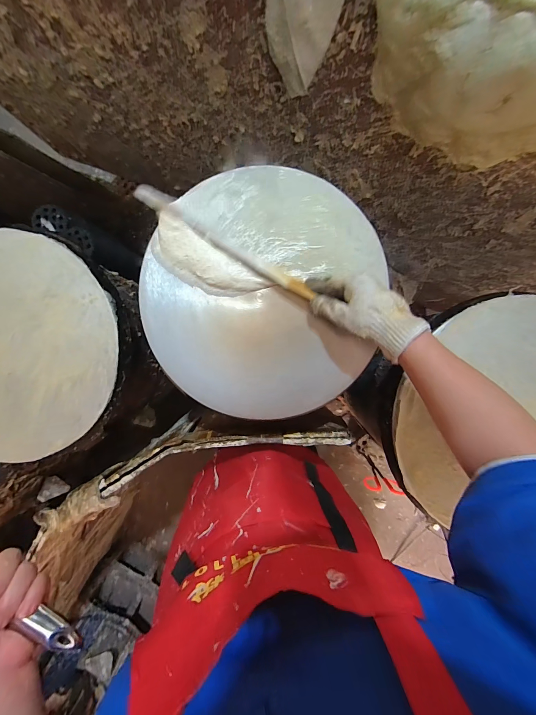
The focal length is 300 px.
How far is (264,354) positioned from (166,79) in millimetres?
598

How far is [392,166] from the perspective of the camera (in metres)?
0.564

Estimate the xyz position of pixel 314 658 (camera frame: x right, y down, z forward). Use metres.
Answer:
(0.032, 0.210, 0.207)

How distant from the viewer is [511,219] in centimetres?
57.8

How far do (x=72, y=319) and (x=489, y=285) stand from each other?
1.023 meters

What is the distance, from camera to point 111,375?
49.5cm

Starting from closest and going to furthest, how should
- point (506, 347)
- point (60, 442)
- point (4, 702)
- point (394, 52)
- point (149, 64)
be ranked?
point (4, 702) < point (394, 52) < point (506, 347) < point (60, 442) < point (149, 64)

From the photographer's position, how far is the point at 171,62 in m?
0.540

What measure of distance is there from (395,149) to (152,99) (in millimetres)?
545

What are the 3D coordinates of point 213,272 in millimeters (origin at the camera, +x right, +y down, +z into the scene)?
(-81, -127, 442)

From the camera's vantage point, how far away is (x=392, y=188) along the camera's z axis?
62.3 centimetres

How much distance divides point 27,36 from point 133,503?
1.569 metres

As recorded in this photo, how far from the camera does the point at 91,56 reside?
602 mm

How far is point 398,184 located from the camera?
60.6 cm

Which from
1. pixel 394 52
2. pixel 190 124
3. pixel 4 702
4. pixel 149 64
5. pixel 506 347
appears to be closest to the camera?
pixel 4 702

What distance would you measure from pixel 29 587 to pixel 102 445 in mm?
887

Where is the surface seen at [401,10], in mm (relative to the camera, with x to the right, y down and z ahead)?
(146, -379, 323)

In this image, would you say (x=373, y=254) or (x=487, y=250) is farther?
(x=487, y=250)

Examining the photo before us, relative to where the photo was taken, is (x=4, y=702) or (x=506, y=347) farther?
(x=506, y=347)

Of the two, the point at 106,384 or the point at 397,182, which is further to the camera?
the point at 397,182

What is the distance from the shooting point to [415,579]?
0.265 m

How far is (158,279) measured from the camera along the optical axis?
46.5cm

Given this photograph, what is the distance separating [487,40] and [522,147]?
16.6 centimetres
